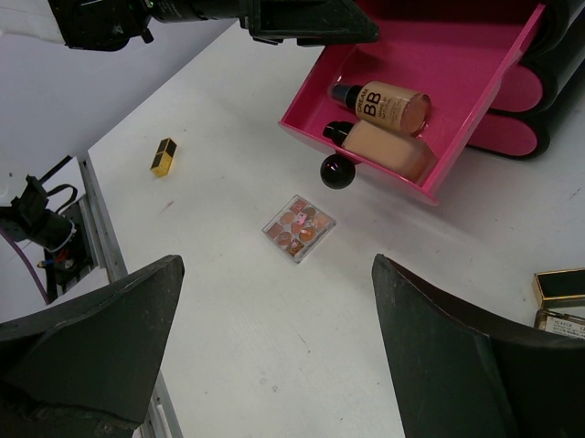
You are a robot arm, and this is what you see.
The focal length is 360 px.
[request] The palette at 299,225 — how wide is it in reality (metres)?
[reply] 0.066 m
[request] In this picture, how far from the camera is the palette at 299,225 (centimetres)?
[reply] 43.5 cm
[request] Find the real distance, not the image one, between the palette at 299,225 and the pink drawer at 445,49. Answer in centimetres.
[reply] 23.5 cm
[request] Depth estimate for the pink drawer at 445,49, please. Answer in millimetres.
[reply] 301 mm
